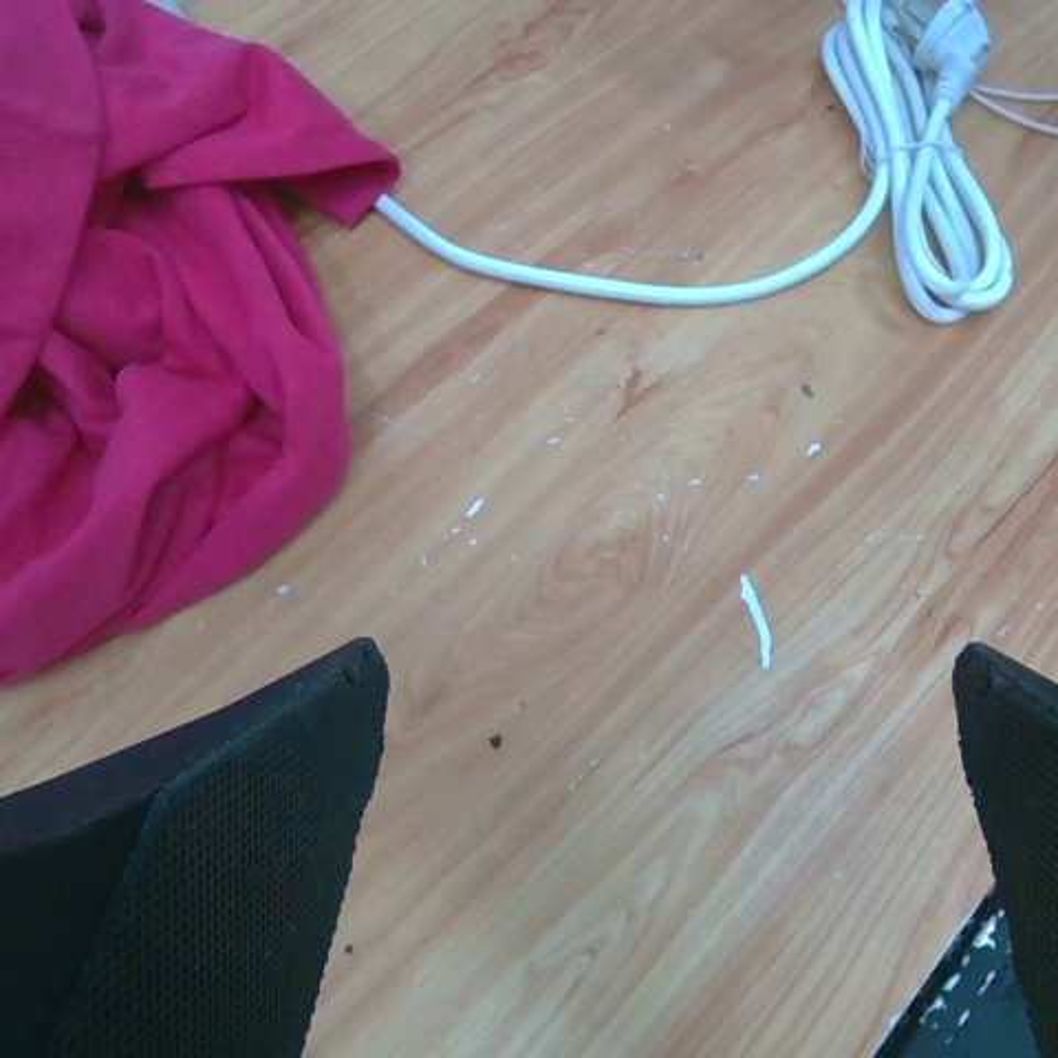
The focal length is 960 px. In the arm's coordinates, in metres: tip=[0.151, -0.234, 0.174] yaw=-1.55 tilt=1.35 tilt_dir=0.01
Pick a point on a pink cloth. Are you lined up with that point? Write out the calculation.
Pink cloth: pixel (78, 358)
Where the gripper would land if lowered straight down: (644, 839)
Offset right in the image ≈ -0.193 m
Offset up in the image ≈ 0.140 m
Image right, in the arm's axes = (cos(yaw), sin(yaw)) = (cos(-1.55), sin(-1.55)) = (0.021, -1.000)
Image up, in the arm's axes = (-sin(yaw), cos(yaw)) = (1.000, 0.021)
Move = offset right × image right + offset up × image up = -0.193 × (0.021, -1.000) + 0.140 × (1.000, 0.021) = (0.136, 0.196) m
New position = tip + move = (0.151, -0.234) + (0.136, 0.196) = (0.287, -0.038) m
Length of the move = √(0.136² + 0.196²) = 0.239 m
Lined up (within 0.02 m)? 0.239 ≥ 0.02, so no
